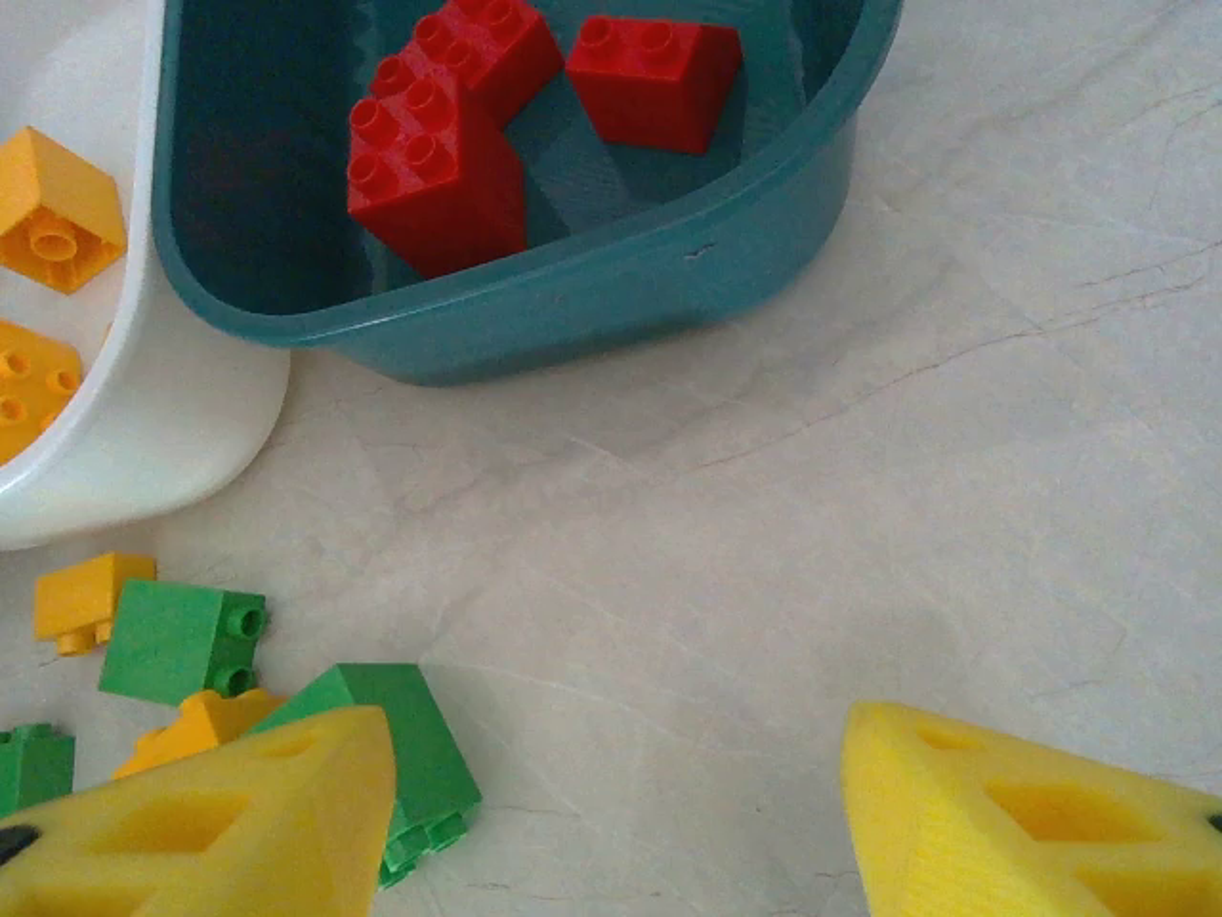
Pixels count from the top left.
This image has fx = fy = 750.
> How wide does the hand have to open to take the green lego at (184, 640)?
approximately 4.0 centimetres
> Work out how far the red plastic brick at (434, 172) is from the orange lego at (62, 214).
approximately 15.3 centimetres
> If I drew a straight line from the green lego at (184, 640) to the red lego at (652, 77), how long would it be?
approximately 18.8 centimetres
